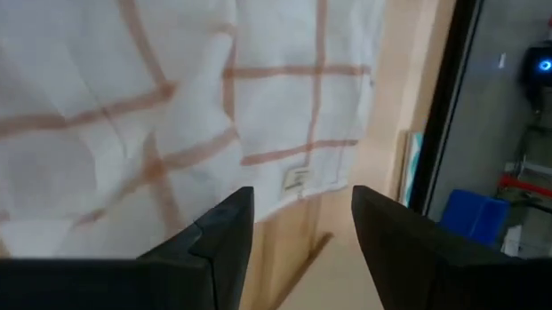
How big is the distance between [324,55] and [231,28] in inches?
3.01

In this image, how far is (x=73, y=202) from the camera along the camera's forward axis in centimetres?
15.5

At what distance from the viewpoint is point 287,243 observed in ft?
0.816

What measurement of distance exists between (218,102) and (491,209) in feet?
8.166

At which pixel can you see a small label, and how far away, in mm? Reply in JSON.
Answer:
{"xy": [295, 179], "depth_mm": 234}

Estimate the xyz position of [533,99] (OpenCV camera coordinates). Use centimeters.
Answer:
(210.5, -45.0, 232.2)

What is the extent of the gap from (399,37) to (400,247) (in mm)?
236

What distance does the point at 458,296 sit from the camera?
54mm

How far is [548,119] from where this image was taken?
2.413 m

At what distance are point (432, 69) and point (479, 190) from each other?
246.2 cm

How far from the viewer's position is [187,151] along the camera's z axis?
181mm

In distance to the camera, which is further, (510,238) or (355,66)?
(510,238)

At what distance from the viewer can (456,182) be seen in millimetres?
2003

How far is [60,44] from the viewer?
0.135 meters

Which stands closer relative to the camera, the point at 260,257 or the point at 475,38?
the point at 260,257

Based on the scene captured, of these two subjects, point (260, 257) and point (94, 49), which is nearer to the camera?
point (94, 49)

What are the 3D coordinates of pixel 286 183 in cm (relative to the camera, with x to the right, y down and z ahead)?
(0.9, 2.3, 23.1)

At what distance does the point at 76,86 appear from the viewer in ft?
0.468
